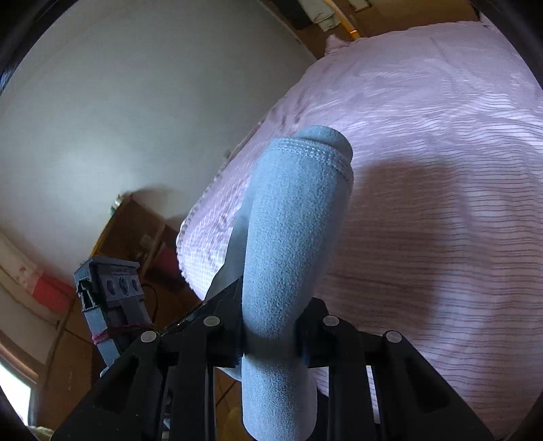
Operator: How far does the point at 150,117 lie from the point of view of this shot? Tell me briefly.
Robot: About 1.37 m from the camera.
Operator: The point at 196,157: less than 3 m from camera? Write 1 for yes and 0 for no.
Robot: 1
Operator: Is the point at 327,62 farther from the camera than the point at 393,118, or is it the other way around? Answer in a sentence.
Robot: The point at 327,62 is further.
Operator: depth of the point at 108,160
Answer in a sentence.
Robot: Its depth is about 1.23 m.
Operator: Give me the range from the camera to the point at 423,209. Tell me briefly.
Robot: Looks like 0.19 m.
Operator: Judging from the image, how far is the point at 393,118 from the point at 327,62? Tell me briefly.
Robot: About 1.02 m apart.
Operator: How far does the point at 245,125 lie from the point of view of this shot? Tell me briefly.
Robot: Roughly 1.94 m from the viewpoint.
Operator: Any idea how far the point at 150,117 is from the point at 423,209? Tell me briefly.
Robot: Approximately 1.91 m.
